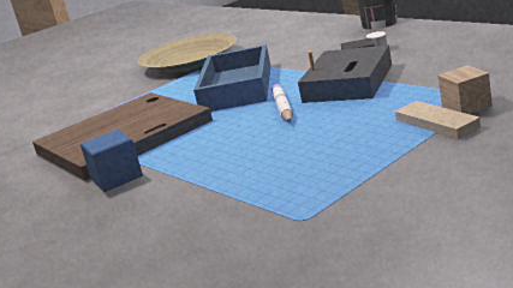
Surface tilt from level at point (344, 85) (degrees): 90
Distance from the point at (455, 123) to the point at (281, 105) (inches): 8.1
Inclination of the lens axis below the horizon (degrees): 23
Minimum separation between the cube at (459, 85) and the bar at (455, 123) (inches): 0.4
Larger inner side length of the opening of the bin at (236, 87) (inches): 5.2
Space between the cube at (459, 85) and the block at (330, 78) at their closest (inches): 3.4
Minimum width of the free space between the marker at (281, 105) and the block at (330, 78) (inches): 0.6
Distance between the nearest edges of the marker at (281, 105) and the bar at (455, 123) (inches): 4.4
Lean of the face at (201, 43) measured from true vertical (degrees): 62
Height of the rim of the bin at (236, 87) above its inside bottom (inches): 1.0
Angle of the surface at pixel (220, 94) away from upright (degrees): 0
